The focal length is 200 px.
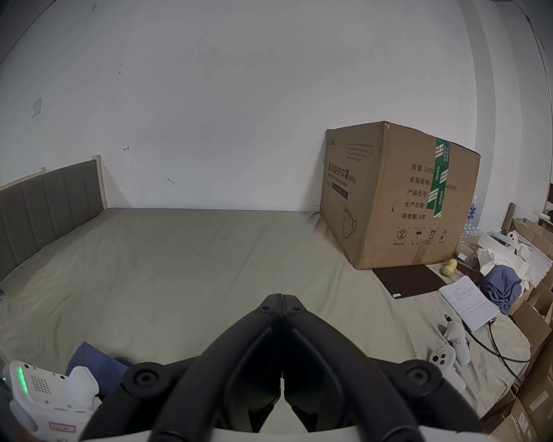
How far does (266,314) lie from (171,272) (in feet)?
1.939

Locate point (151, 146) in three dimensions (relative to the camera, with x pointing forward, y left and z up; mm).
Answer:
(995, 771, 447)

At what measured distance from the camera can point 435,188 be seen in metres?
0.531

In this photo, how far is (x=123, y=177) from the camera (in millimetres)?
1046

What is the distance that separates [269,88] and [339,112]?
42.1 cm

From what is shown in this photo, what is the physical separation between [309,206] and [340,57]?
0.939 m

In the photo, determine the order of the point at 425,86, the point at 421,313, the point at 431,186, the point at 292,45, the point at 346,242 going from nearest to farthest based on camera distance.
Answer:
the point at 421,313, the point at 431,186, the point at 346,242, the point at 292,45, the point at 425,86

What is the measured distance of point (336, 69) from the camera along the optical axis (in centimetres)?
87.3

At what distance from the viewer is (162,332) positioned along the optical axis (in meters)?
0.356

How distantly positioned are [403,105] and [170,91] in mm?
1436

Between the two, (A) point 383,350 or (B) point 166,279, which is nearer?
(A) point 383,350

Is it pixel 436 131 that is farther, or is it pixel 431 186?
pixel 436 131

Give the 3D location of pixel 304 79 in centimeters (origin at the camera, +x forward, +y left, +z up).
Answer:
(90.1, -15.3, 78.5)

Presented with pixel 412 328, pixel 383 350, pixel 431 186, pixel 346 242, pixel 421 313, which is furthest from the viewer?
pixel 346 242

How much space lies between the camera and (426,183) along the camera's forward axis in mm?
524

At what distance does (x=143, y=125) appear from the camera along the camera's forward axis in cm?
93.5

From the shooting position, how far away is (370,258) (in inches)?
24.82

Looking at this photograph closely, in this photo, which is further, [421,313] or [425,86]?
[425,86]

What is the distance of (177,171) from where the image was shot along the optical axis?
106.9cm

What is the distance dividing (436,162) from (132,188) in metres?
1.607

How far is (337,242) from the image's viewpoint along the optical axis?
32.77 inches

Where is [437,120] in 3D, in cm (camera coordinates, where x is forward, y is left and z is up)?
(97.1, -115.2, 70.8)

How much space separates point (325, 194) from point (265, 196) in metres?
0.355
